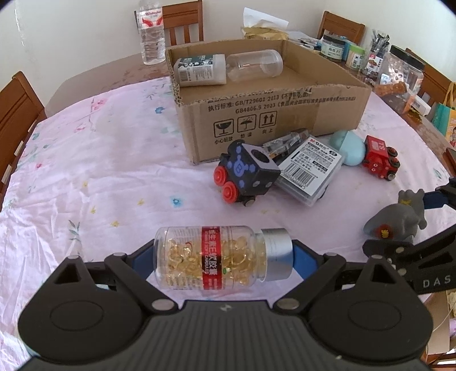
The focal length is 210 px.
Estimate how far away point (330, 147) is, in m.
0.218
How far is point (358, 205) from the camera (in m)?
0.196
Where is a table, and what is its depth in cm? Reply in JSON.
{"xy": [94, 71], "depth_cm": 47.2}
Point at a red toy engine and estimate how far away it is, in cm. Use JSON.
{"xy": [380, 158], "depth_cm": 20.8}
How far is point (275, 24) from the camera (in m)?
0.435
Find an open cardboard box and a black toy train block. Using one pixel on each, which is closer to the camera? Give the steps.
Open cardboard box: at (273, 114), depth ≈ 20.3 cm
Black toy train block: at (246, 175), depth ≈ 16.5 cm
Comparison: 16.5 < 20.3
Closer: black toy train block
